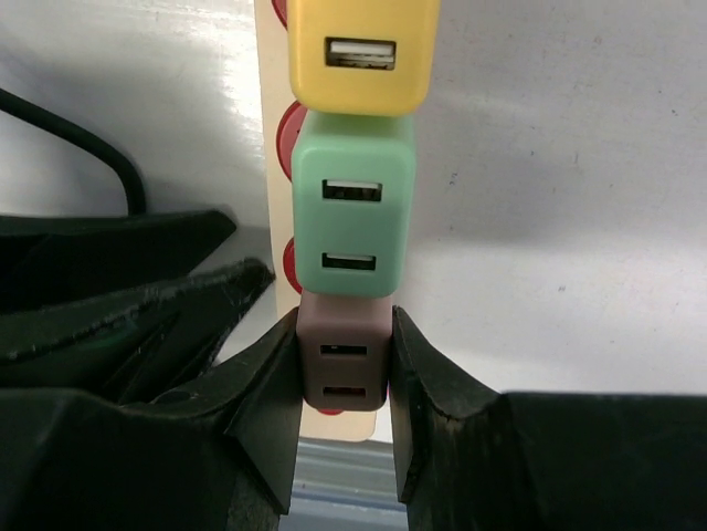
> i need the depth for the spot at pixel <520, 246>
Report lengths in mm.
roughly 173 mm
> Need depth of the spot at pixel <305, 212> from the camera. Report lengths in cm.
roughly 9.3 cm
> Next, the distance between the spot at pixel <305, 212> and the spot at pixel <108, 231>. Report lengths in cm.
roughly 9.0 cm
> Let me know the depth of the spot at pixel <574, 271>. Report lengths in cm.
roughly 18.0 cm
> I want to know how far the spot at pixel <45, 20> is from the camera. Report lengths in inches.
roughly 5.2 in
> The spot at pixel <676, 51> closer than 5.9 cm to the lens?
no
